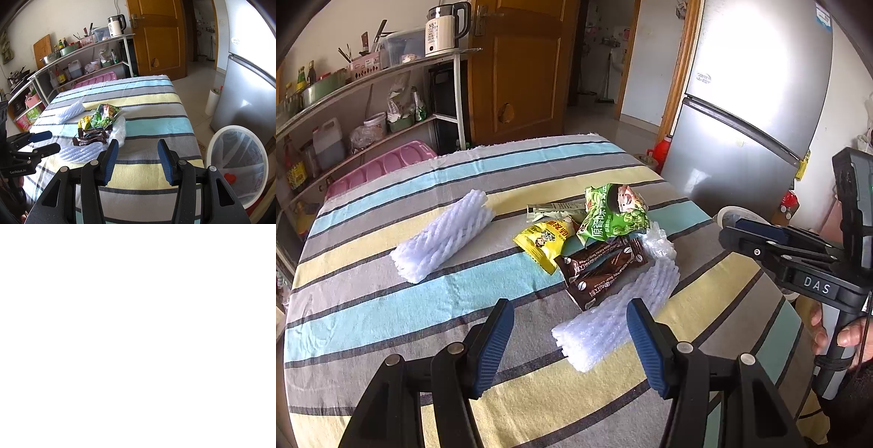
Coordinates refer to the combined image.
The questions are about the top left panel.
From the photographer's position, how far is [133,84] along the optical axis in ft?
1.237

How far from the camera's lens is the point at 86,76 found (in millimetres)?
1170

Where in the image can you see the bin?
[238, 165]

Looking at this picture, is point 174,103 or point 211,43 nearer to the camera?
point 174,103

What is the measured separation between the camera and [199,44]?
208.2 cm

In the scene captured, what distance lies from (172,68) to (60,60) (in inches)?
55.55

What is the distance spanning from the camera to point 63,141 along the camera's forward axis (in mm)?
217

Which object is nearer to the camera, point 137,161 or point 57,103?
point 137,161

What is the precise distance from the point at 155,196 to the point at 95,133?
16.4 cm

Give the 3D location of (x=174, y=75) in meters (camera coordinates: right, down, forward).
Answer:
(0.542, -0.585, 1.411)

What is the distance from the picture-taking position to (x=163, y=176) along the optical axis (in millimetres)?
138

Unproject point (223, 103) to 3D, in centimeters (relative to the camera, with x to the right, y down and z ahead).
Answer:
(57.4, -8.4, 53.6)

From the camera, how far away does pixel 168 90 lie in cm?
31.3

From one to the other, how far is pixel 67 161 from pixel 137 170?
0.496 ft

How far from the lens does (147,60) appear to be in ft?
3.769

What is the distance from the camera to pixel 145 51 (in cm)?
106.9

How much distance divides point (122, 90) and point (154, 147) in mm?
242

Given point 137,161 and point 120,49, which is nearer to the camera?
point 137,161
